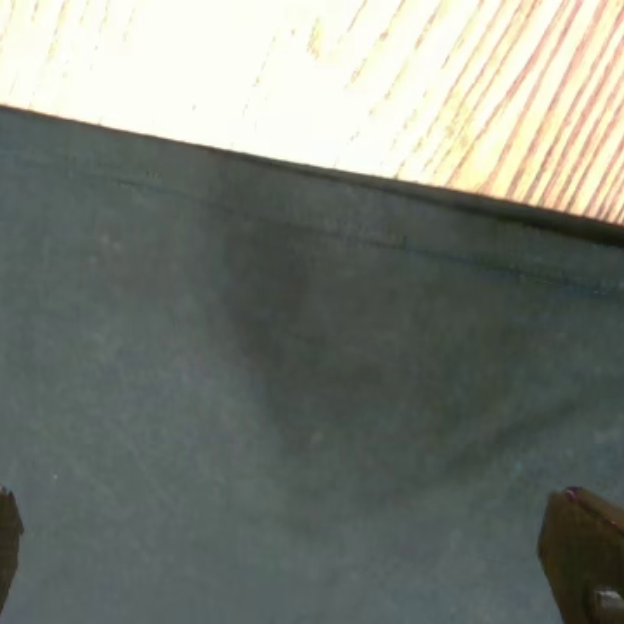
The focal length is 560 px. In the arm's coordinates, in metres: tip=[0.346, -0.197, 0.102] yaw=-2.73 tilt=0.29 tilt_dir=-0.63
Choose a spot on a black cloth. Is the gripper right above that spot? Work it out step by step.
Black cloth: at (281, 366)
Spot straight below the gripper: (327, 353)
Offset right in the picture: about -0.017 m
Offset up in the picture: about -0.006 m
Picture right, in the arm's axes = (cos(yaw), sin(yaw)) = (cos(-2.73), sin(-2.73)) = (-0.916, -0.400)
Picture up, in the arm's axes = (-sin(yaw), cos(yaw)) = (0.400, -0.916)
Move = offset right * picture right + offset up * picture up = -0.017 * (-0.916, -0.400) + (-0.006) * (0.400, -0.916) = (0.013, 0.012) m
Target = tip + move = (0.346, -0.197) + (0.013, 0.012) = (0.359, -0.185) m
Length of the move = sqrt(0.013^2 + 0.012^2) = 0.018 m
Lined up (within 0.02 m)? 0.018 < 0.02, so yes
